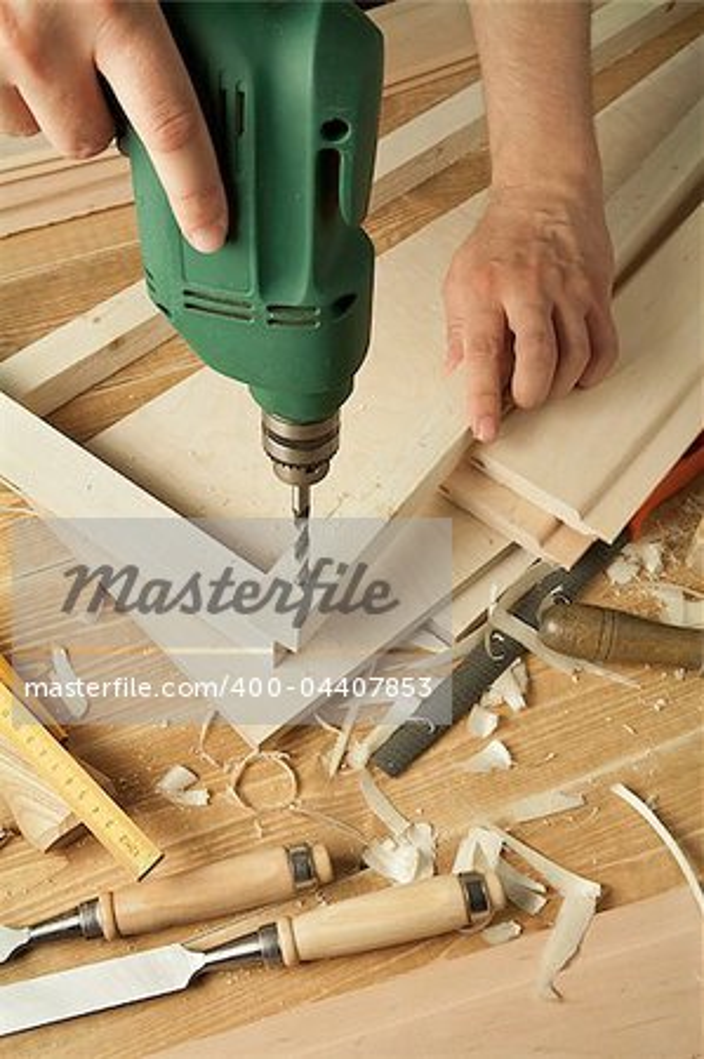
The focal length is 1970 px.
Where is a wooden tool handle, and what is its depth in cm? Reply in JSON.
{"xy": [206, 893], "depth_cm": 99.3}
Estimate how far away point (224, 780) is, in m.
1.055
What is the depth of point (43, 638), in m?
1.107
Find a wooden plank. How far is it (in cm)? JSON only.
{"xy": [514, 516], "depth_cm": 113.0}
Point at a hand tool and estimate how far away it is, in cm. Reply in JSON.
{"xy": [486, 664], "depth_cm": 109.7}
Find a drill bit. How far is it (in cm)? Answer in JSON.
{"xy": [302, 533], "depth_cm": 107.5}
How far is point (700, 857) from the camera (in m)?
1.039
